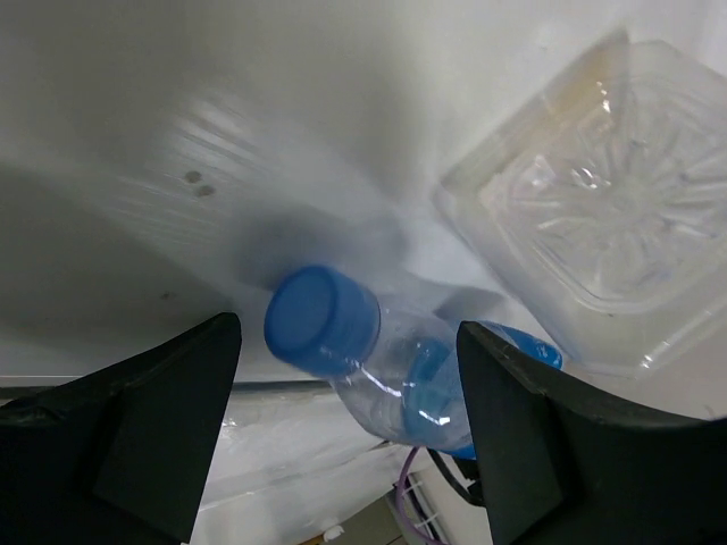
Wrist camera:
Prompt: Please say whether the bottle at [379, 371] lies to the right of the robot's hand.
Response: Yes.

